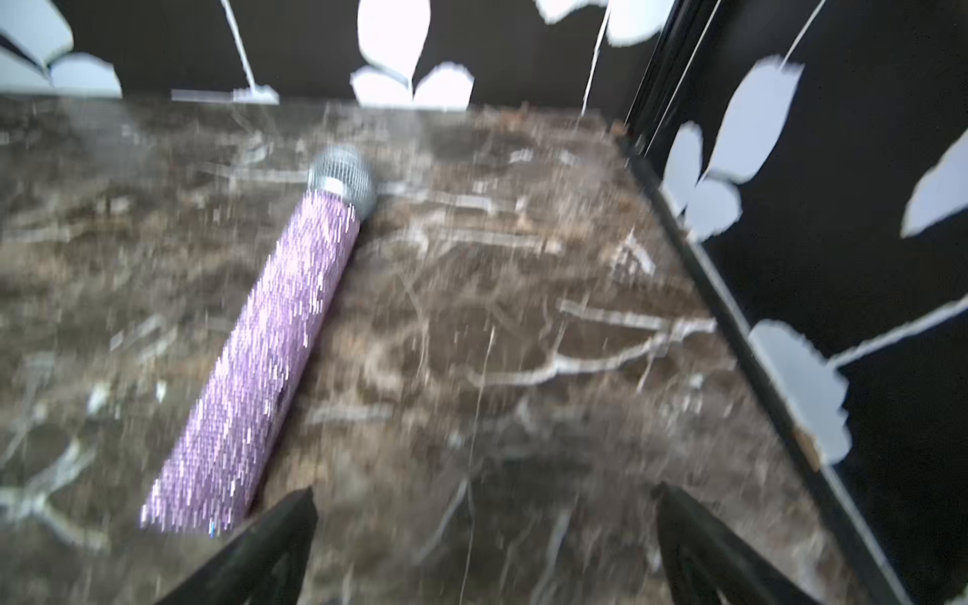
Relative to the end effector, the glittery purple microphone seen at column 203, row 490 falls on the left.
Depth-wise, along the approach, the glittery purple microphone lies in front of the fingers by thirty millimetres.
